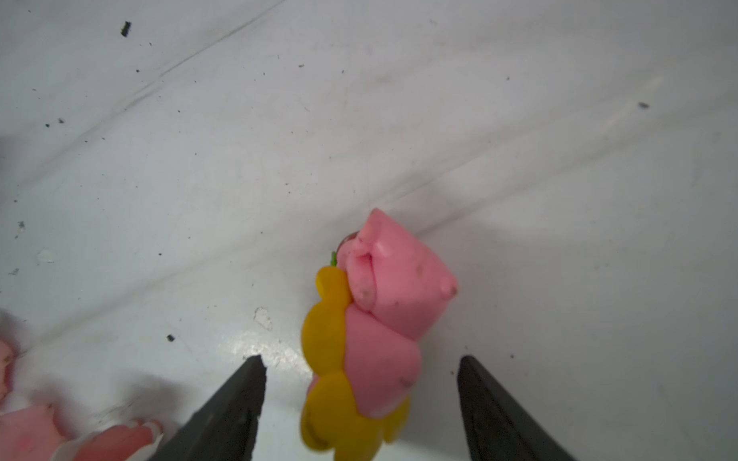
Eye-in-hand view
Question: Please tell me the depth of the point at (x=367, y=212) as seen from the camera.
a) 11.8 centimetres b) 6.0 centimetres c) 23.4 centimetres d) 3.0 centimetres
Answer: a

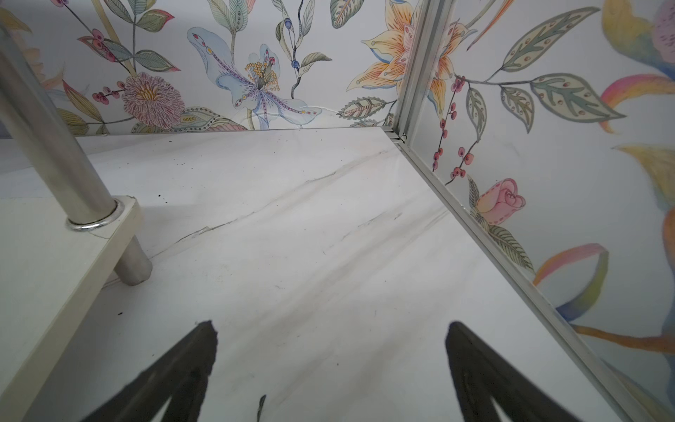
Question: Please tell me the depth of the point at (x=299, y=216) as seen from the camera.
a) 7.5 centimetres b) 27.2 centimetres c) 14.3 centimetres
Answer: b

